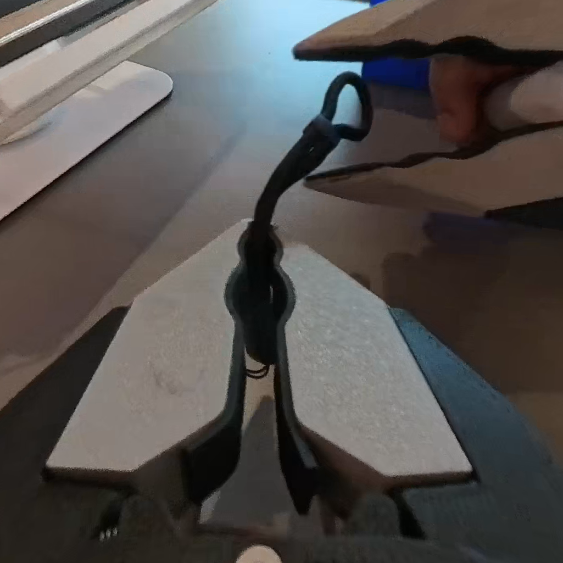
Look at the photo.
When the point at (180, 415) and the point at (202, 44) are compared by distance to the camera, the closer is the point at (180, 415).
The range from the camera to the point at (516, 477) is 6.6 cm.
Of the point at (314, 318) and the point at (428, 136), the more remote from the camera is the point at (428, 136).
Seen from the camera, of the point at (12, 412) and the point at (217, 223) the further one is the point at (217, 223).
